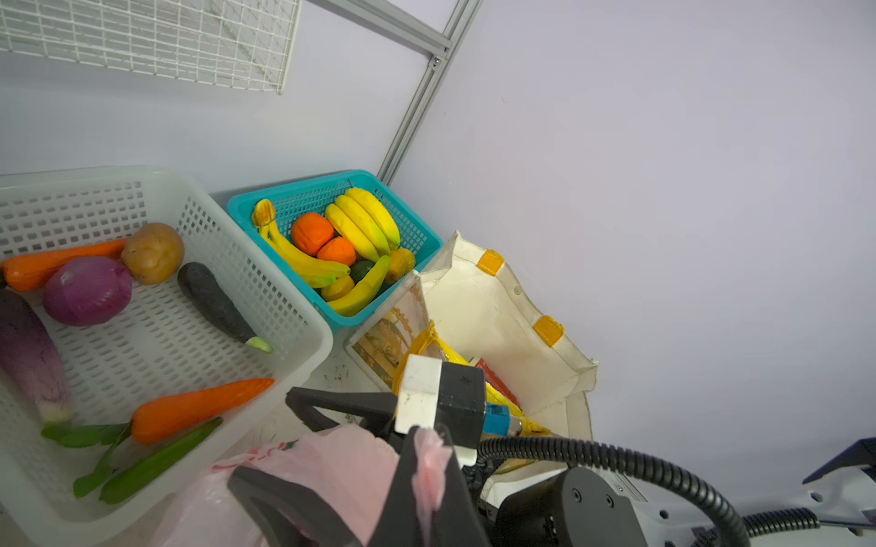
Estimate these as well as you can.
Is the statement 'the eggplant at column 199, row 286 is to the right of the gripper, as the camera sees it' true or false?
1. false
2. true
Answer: 1
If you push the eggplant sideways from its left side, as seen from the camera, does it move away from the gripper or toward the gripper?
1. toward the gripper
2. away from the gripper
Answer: 1
